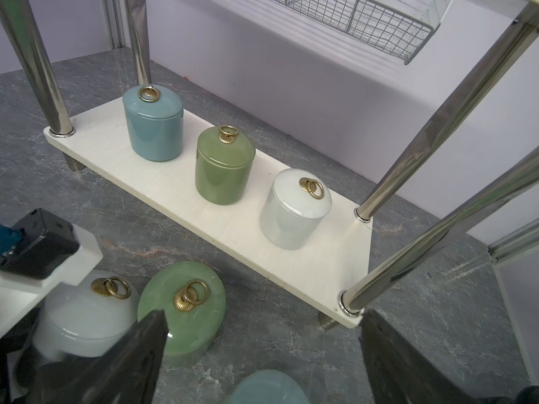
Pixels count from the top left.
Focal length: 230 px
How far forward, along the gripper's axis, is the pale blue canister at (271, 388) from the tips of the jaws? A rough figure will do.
Moving straight along its axis, the tool tip reaches the level of the pale blue canister at (271, 388) after 0.05 m.
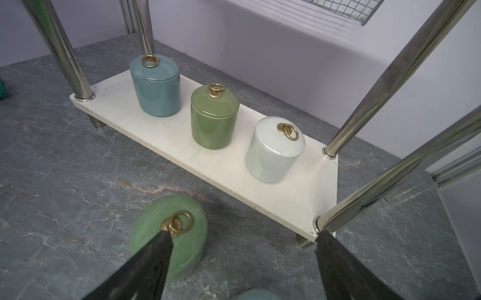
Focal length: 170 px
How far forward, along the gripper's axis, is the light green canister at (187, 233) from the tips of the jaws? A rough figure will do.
Moving straight along its axis, the tool tip reaches the level of the light green canister at (187, 233) after 0.06 m.
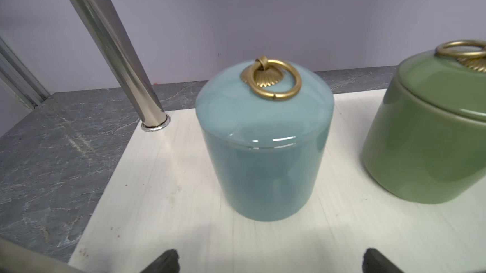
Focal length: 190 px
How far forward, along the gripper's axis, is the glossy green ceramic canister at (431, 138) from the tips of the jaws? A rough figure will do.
Moving straight along its axis, the tool tip reaches the level of the glossy green ceramic canister at (431, 138) after 0.04 m.
